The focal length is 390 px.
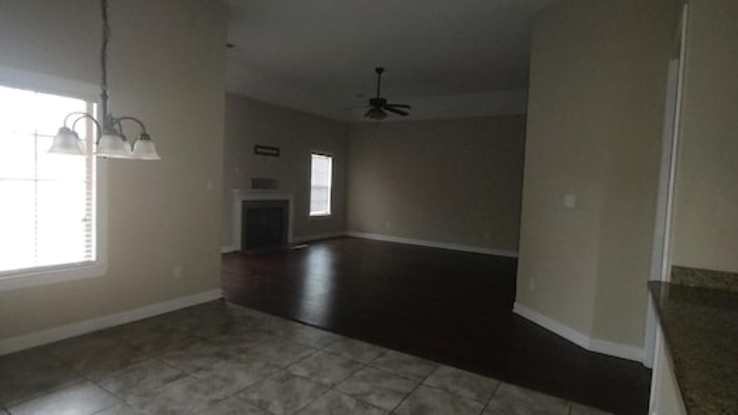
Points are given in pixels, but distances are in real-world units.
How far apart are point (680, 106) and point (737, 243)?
0.76 metres

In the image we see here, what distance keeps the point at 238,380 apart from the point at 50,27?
2.93 metres

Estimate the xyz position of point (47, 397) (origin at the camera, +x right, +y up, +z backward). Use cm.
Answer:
(-192, -114, -223)

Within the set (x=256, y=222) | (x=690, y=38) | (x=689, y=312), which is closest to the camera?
(x=689, y=312)

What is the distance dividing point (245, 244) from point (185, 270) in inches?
132

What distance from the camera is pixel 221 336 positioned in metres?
3.25

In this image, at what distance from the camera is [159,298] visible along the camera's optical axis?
3660 mm

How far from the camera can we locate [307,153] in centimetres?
874

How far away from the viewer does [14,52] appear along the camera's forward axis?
8.60ft

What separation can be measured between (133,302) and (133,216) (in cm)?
80

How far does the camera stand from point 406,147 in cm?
903

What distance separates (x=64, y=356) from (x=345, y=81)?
5670 millimetres

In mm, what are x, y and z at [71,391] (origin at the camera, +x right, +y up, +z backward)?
(-1837, -1137, -2306)

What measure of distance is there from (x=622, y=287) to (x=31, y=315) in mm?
4639

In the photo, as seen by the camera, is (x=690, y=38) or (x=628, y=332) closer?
(x=690, y=38)

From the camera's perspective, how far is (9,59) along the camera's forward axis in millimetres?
2600

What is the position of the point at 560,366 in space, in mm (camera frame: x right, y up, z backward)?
(1466, -1226, -3071)

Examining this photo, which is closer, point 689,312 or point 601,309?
point 689,312

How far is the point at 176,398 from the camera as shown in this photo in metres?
2.32

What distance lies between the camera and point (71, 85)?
9.57 ft

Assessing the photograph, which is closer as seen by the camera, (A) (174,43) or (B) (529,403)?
(B) (529,403)

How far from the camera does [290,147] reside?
830 centimetres

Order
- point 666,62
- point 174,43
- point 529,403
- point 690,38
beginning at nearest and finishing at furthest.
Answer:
point 690,38
point 529,403
point 666,62
point 174,43
